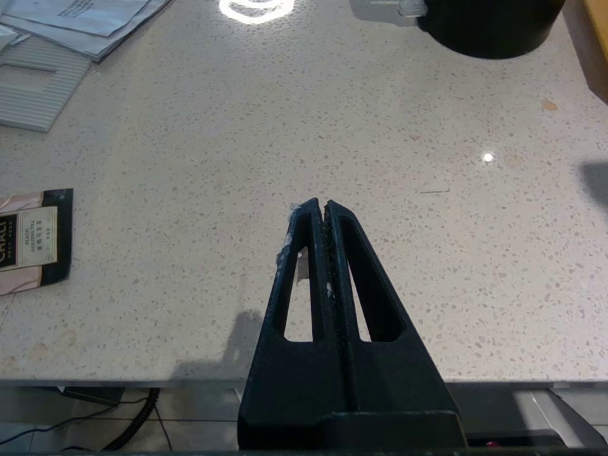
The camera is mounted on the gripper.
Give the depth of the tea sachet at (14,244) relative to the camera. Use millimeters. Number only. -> 328
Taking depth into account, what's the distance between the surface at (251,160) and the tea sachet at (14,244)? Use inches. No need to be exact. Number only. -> 8
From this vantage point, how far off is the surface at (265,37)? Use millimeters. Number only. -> 448
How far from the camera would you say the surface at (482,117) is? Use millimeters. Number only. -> 389
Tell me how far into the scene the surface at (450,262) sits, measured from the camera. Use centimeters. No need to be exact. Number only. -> 32
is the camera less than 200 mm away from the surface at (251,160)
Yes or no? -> No
